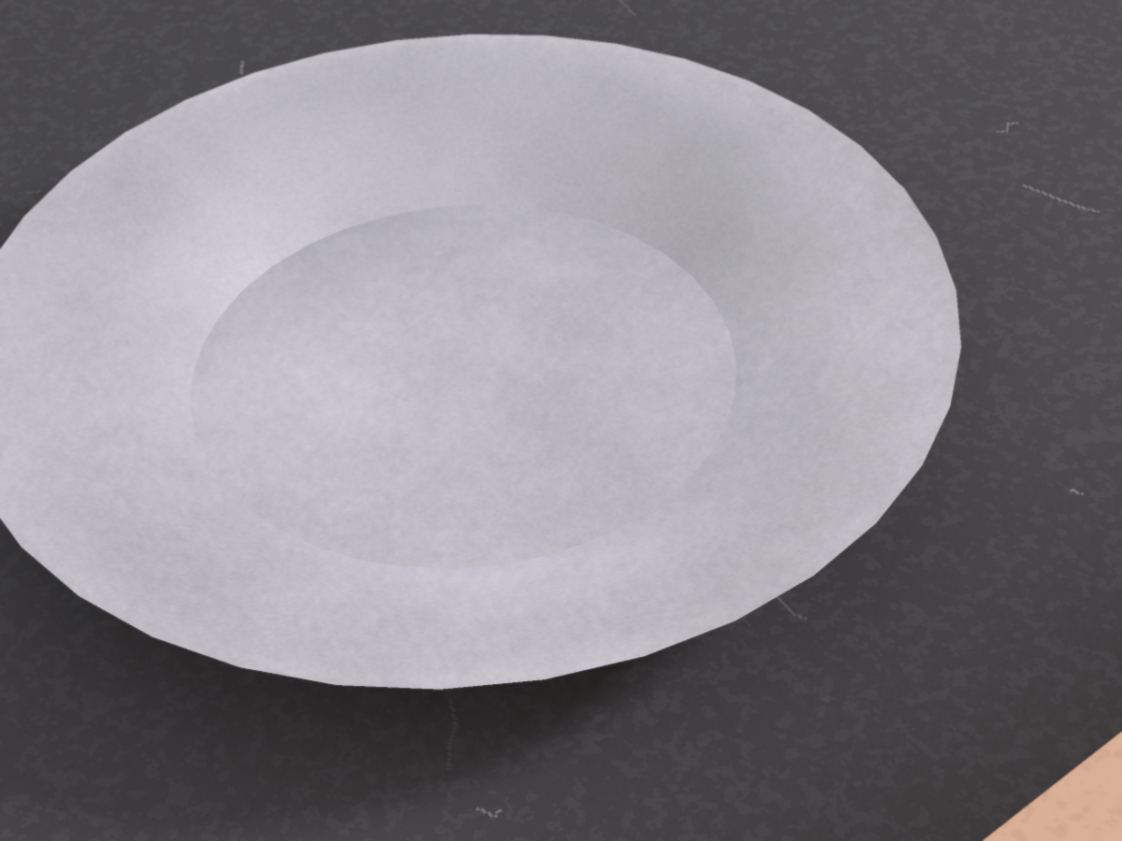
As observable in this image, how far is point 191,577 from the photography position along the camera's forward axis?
315 millimetres

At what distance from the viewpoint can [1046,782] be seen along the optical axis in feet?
0.981

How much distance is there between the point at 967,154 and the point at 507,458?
123 mm

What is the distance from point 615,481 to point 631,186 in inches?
2.94

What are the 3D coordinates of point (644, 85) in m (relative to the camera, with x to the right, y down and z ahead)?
(0.016, -0.064, 0.402)

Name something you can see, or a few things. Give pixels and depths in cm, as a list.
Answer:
- plate [465,361]: 36.4 cm

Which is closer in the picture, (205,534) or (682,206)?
(205,534)

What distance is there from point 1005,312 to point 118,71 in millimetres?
192

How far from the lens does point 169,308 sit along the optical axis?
0.372m

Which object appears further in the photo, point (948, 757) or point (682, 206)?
point (682, 206)

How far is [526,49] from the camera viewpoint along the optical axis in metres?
0.410

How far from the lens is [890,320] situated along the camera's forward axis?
0.351 metres

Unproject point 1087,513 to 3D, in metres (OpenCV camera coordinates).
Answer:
(0.085, 0.015, 0.338)

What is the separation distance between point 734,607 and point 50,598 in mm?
110

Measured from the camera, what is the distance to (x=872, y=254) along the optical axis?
0.364m

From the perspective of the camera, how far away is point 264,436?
35.2 centimetres

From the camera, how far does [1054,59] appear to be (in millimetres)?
433

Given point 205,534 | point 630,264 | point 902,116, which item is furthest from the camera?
point 902,116
